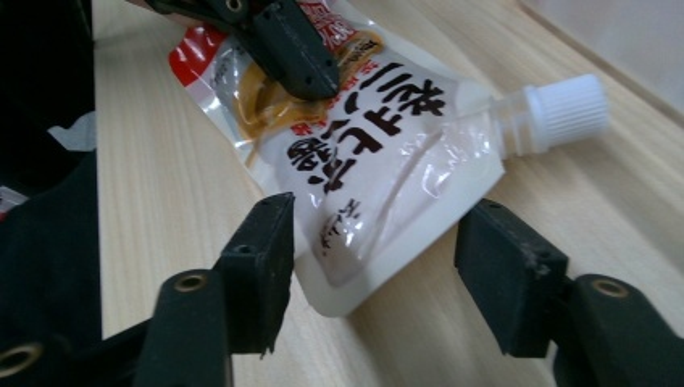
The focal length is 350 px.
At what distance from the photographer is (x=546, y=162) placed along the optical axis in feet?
0.374

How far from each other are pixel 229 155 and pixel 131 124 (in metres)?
0.083

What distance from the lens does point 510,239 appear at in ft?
0.241

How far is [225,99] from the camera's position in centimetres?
16.5

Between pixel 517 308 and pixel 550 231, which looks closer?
pixel 517 308

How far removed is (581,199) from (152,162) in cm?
18.9

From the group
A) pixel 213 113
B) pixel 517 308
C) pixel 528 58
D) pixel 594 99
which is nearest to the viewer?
pixel 517 308

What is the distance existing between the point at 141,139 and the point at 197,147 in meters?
0.045

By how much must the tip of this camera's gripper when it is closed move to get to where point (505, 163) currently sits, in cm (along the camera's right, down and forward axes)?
(4.7, -1.7, 0.6)

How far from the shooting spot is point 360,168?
109 millimetres

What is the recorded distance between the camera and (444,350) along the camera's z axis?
0.101 meters

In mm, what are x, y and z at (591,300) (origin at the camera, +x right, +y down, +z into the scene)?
(43, 19, 60)

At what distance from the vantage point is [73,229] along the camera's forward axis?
228 mm

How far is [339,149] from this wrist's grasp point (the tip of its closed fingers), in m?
0.024

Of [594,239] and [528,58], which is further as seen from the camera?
[528,58]

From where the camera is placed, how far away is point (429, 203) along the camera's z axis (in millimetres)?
101

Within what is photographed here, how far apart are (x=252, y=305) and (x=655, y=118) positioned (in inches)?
5.12

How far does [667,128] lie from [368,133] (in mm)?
91

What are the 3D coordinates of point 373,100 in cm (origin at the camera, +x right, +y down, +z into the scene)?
(1.1, -3.3, 12.5)

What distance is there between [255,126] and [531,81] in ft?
0.365

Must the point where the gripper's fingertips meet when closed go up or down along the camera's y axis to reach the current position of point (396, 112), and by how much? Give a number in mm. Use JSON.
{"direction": "up", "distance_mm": 33}

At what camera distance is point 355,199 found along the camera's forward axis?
10.5cm

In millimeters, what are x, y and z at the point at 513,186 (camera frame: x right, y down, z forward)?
(56, -2, 114)

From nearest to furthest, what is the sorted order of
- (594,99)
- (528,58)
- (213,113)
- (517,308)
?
(517,308), (594,99), (528,58), (213,113)

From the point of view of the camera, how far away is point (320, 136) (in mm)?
130

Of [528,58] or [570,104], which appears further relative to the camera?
[528,58]

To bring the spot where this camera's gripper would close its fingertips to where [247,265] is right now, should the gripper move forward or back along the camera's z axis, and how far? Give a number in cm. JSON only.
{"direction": "back", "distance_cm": 4.4}
